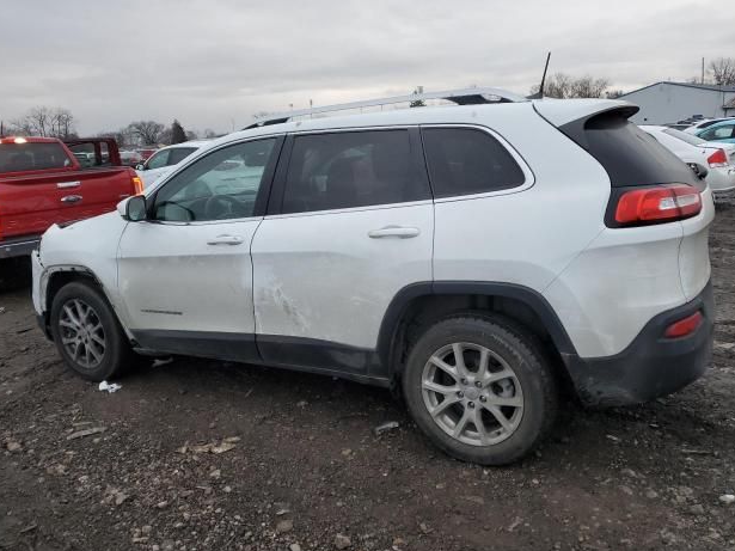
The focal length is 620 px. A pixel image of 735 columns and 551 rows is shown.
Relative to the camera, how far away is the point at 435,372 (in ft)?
10.3

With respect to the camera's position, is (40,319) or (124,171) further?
(124,171)

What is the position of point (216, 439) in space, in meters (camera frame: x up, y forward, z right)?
(-0.96, 3.60, -0.88)

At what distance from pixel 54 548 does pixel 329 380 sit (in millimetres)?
1985

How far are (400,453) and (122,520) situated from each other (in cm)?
141

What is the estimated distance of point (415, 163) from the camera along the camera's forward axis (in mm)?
3179

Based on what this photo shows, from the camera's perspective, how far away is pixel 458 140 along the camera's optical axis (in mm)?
3096

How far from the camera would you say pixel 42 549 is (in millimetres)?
2718

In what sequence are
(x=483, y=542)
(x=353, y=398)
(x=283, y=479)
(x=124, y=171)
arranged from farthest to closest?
(x=124, y=171) > (x=353, y=398) > (x=283, y=479) > (x=483, y=542)

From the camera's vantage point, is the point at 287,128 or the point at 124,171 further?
the point at 124,171

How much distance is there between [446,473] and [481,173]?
1.50 metres

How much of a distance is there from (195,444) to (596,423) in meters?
2.30

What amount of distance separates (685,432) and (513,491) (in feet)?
3.78

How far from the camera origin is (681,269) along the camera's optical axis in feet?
8.93

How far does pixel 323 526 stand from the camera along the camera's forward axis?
2.78 m

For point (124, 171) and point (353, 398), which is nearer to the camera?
point (353, 398)

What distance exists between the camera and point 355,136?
3416 millimetres

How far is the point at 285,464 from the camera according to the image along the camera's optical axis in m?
3.30

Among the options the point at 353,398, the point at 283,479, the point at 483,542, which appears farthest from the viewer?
the point at 353,398

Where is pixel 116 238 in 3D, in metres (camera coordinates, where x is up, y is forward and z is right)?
(0.25, 4.16, -1.69)

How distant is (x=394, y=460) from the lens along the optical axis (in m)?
3.26

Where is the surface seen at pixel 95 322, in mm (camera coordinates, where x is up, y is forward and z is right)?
(-335, 4434, -1957)

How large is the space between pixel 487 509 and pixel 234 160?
2.48 metres
